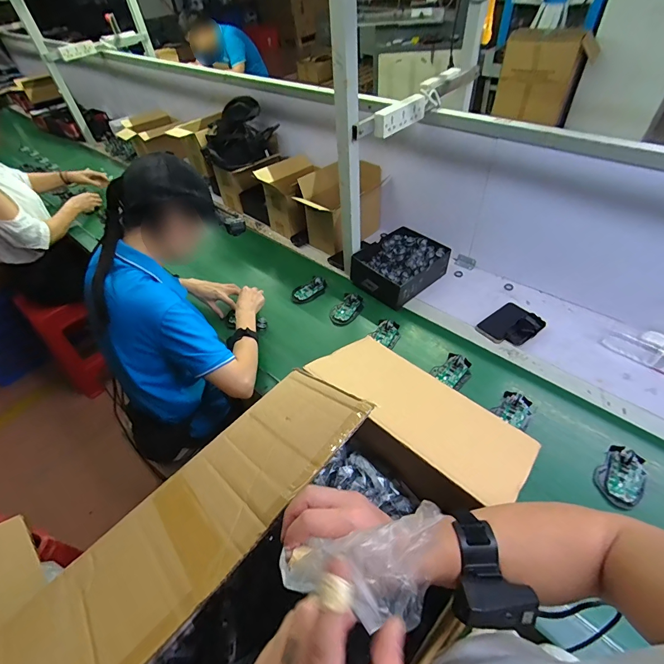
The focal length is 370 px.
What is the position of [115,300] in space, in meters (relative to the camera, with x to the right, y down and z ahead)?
(-0.432, -0.063, 0.728)

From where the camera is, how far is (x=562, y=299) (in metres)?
0.977

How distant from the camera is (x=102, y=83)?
2019mm

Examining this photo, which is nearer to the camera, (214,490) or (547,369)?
(214,490)

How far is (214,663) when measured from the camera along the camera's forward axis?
44.9 cm

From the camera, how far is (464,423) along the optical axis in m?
0.540

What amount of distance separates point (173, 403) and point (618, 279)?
109.6cm

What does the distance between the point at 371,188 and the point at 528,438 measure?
0.911 m

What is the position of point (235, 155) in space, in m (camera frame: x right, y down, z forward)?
(-0.359, -0.653, 1.357)

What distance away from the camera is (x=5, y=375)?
5.765 ft

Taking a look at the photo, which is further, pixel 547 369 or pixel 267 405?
pixel 547 369

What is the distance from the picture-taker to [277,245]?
1.253 meters

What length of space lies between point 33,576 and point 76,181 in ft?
4.921

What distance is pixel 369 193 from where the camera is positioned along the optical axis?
3.937ft

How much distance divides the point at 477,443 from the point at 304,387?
0.257 metres

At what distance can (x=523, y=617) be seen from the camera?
1.042 feet

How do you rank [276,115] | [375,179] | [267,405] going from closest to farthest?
[267,405] < [375,179] < [276,115]

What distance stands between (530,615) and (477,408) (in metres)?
0.300

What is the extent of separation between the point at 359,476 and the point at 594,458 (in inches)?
18.95

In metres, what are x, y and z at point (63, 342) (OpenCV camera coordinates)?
(-1.179, 0.048, 1.607)

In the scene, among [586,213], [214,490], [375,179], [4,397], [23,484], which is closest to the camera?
[214,490]

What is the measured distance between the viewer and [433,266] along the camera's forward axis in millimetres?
1039

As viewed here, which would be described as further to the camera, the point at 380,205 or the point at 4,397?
the point at 4,397
